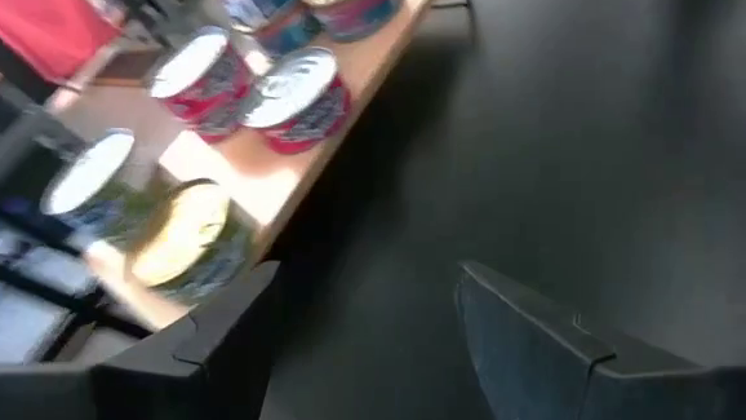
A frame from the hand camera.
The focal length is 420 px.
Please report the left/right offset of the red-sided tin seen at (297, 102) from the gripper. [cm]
About 3.9cm left, I think.
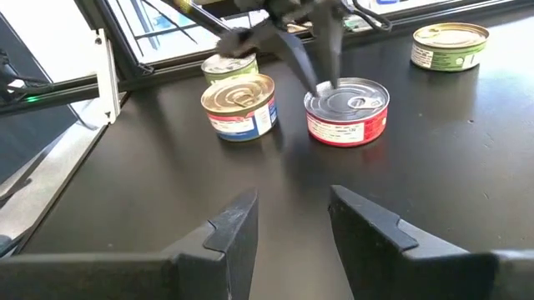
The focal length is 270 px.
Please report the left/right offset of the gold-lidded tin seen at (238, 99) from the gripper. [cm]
About 4.8cm left, I think.
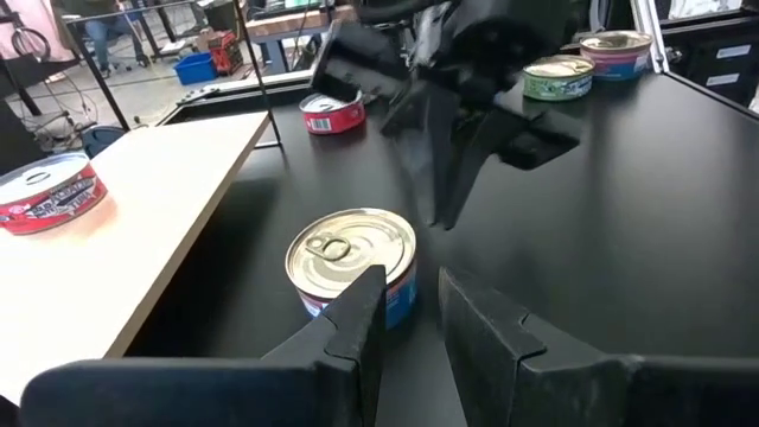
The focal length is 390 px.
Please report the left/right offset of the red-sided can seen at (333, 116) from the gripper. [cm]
About 7.4cm left, I think.
